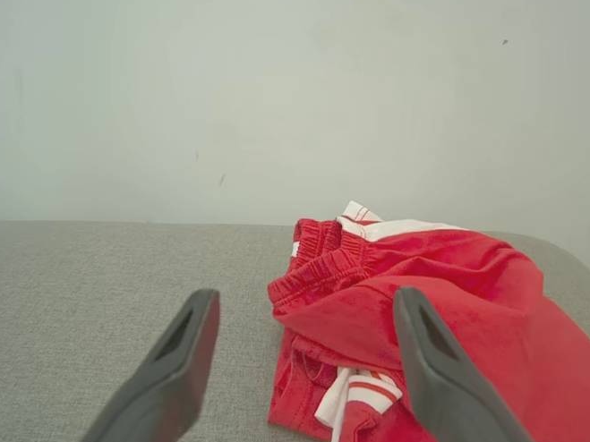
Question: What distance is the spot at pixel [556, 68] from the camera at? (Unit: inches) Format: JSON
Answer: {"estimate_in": 22.6}

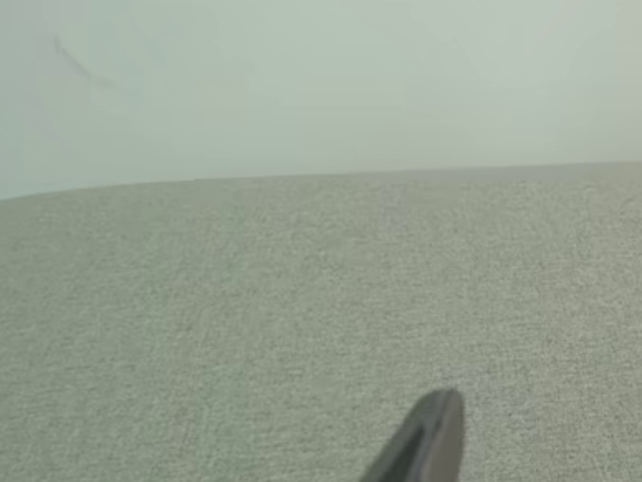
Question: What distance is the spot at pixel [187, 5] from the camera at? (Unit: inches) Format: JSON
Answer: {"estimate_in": 23.7}

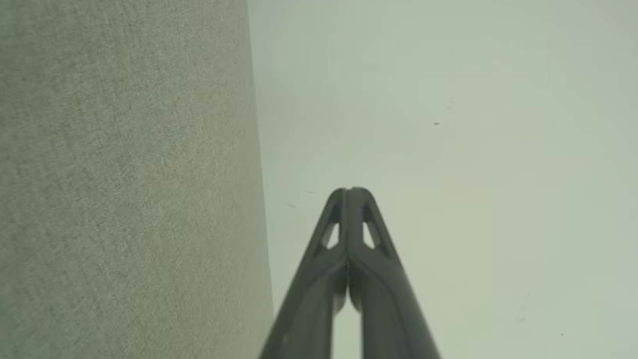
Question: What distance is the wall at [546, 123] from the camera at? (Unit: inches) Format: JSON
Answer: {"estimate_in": 21.2}

